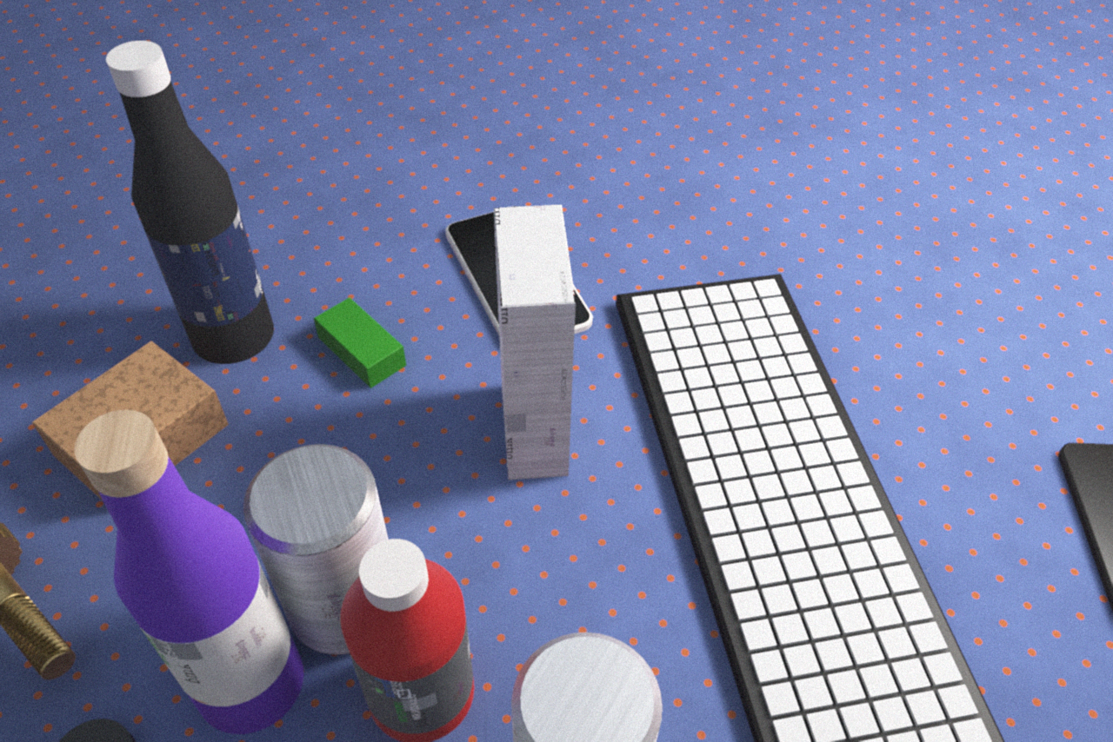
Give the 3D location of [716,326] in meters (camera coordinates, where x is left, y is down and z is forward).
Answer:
(-0.116, -0.033, 0.714)

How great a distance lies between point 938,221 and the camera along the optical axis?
2.681ft

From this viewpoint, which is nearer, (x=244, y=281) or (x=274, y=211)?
(x=244, y=281)

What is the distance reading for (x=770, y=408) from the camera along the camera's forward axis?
666 millimetres

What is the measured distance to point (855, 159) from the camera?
870mm

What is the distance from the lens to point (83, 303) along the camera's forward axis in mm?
744

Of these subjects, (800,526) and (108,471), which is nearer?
(108,471)

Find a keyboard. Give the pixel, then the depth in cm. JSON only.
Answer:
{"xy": [794, 526], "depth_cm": 60.7}

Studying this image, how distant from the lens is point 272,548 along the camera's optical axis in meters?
0.48

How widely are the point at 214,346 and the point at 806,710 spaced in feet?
1.50

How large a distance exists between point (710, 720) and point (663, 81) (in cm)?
61.8

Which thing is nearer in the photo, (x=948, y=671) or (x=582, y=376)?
(x=948, y=671)

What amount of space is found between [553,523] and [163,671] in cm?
24.3

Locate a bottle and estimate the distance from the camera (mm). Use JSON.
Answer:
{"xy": [189, 215], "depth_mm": 603}

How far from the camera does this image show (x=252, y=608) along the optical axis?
465mm

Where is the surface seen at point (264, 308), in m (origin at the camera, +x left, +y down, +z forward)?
(0.209, -0.045, 0.704)

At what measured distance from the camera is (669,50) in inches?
38.49

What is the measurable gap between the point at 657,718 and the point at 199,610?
206 millimetres

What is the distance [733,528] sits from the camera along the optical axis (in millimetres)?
605
